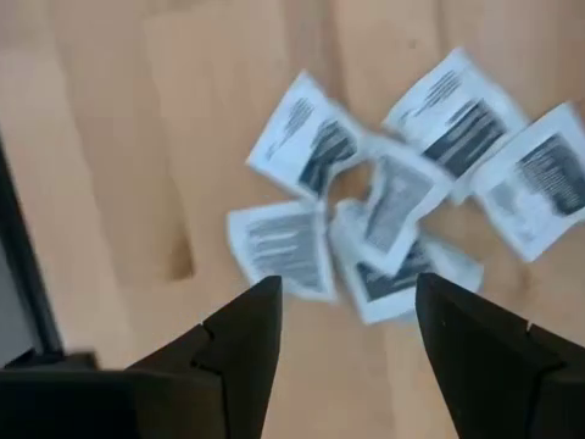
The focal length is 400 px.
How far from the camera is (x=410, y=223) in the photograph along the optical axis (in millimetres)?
176

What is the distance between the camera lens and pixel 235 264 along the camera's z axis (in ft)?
0.67

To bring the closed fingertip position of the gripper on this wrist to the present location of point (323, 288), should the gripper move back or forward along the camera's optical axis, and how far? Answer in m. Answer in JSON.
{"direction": "forward", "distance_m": 0.086}

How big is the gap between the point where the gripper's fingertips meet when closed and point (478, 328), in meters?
0.04

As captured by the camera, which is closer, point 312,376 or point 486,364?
point 486,364

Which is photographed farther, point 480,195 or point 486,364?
point 480,195

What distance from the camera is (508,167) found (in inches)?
6.87

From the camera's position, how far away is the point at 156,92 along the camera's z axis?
194 mm

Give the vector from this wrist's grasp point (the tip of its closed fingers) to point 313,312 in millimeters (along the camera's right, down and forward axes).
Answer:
(-4, 30, 96)

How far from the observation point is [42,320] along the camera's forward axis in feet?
0.75

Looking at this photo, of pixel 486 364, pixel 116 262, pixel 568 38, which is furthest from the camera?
pixel 116 262

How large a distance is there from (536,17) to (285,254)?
0.502 ft

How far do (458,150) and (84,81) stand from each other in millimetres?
183

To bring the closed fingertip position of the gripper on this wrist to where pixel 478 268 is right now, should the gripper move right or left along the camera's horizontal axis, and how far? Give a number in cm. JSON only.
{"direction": "right", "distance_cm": 7.4}

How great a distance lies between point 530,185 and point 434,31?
8.2cm

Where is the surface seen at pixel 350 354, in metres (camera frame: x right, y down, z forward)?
(0.031, 0.071, 0.206)

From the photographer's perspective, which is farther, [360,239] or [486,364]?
[360,239]

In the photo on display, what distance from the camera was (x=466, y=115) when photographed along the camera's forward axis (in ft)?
0.57

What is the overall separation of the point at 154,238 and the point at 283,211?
7.1 cm

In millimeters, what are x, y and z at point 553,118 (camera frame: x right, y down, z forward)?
(116, -45, 169)

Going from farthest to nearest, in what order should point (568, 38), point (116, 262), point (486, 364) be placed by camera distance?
point (116, 262) → point (568, 38) → point (486, 364)

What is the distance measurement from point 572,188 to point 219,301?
0.18 metres

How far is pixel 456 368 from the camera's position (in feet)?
0.26

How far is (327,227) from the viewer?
0.19 m

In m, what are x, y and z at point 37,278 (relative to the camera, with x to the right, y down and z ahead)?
(-0.142, 0.033, 0.224)

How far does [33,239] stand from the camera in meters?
0.22

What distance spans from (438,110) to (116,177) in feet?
0.53
